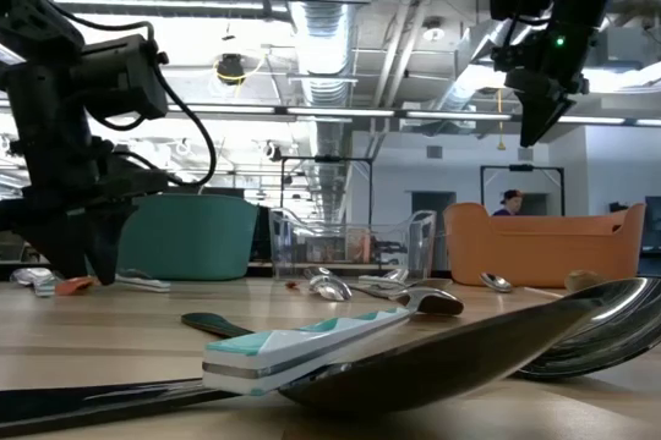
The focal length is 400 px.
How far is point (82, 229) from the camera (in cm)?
35.6
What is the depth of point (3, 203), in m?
0.38
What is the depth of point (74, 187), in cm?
36.2
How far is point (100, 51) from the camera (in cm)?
37.4
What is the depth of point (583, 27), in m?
0.47
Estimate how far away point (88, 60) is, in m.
0.36
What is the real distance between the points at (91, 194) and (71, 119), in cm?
7.4
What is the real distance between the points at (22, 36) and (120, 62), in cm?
8.3
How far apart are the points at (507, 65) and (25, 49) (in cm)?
53.9
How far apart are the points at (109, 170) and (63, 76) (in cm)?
9.2
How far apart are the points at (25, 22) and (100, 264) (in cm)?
22.1
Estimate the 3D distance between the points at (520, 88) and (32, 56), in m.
0.50
